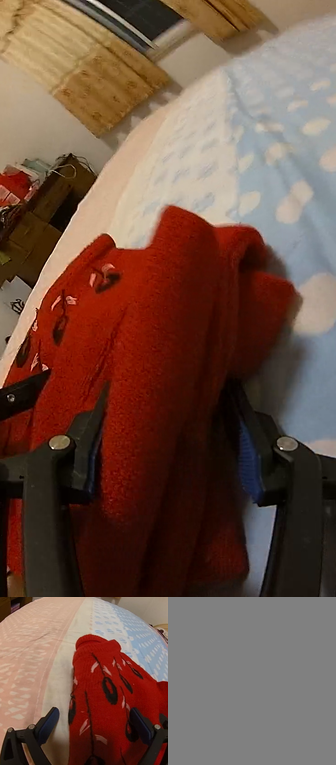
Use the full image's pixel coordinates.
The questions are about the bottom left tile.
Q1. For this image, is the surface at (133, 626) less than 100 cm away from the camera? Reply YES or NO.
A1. YES

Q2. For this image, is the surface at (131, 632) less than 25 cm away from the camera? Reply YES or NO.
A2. NO

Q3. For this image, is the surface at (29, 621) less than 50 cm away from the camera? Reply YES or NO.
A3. YES

